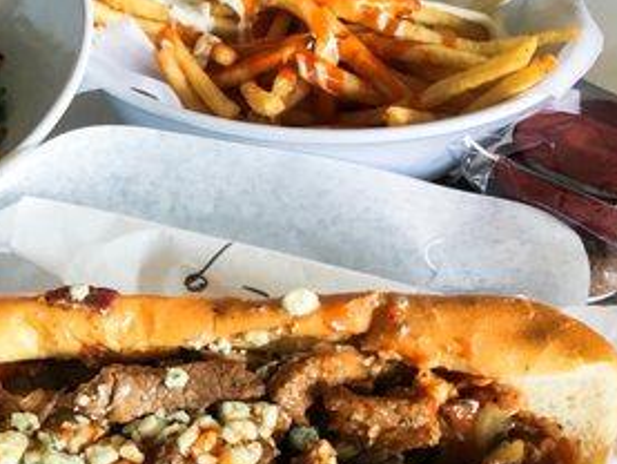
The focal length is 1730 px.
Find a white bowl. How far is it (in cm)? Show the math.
Pixel: (384, 141)
Edge pixels: (103, 83), (598, 56)
Size in the image = √((598 - 103)² + (83 - 56)²) = 496 px
True size ≈ 17.9 cm
Distance = focal length × true size / size in the image = 1730 × 17.9 / 496 = 62.4 cm
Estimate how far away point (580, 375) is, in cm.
53.4
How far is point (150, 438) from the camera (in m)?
0.531
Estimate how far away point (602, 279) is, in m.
0.595
